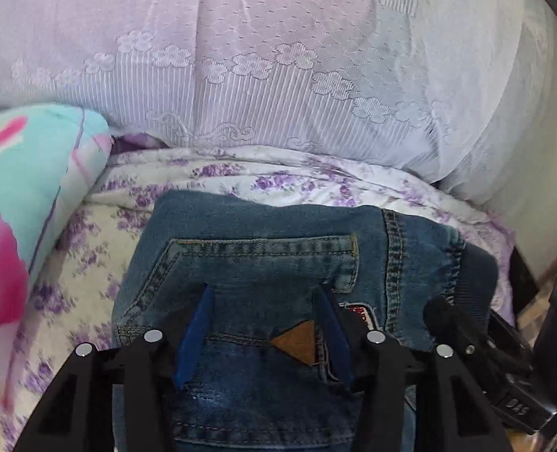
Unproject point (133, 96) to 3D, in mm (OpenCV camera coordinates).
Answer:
(-207, -191, 271)

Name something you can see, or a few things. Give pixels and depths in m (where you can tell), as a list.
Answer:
- folded blue jeans (251, 271): 0.118 m
- purple-flowered bedspread (80, 255): 0.231 m
- white lace bolster (266, 69)

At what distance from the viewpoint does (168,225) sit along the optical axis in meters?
0.125

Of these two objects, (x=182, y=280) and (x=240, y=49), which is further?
(x=240, y=49)

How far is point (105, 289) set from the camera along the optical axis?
225 millimetres

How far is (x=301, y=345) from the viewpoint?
0.105 meters

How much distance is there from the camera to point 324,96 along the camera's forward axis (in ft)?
0.942

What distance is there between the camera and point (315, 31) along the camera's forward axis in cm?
23.1

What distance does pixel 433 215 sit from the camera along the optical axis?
0.388m

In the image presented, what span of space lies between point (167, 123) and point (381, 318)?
373mm

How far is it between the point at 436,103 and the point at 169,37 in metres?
0.381

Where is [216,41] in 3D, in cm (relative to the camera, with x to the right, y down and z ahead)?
(-7.4, -23.8, 23.8)

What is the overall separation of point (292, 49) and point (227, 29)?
0.088 metres

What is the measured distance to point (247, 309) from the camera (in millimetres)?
112

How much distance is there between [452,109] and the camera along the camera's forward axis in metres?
0.272

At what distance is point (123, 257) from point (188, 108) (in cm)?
22.9

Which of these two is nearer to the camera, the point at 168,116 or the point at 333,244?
the point at 333,244

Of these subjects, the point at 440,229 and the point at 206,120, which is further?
the point at 206,120
